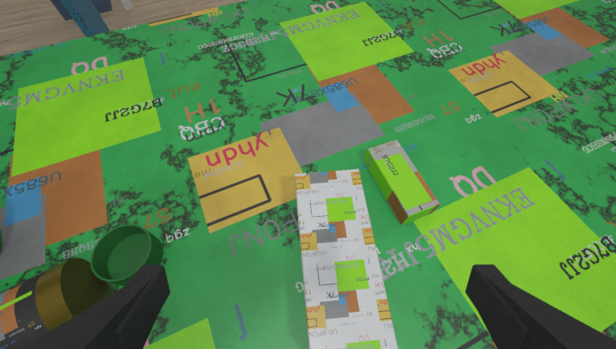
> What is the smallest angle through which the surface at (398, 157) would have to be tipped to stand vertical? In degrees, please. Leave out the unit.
90
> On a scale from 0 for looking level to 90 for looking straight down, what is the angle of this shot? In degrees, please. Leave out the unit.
60
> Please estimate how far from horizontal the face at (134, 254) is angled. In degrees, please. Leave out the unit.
0
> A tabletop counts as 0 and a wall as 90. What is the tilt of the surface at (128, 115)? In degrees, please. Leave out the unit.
0
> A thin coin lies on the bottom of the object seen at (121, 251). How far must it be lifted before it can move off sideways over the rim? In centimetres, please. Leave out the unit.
2
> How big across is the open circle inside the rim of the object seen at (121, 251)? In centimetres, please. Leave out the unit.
5
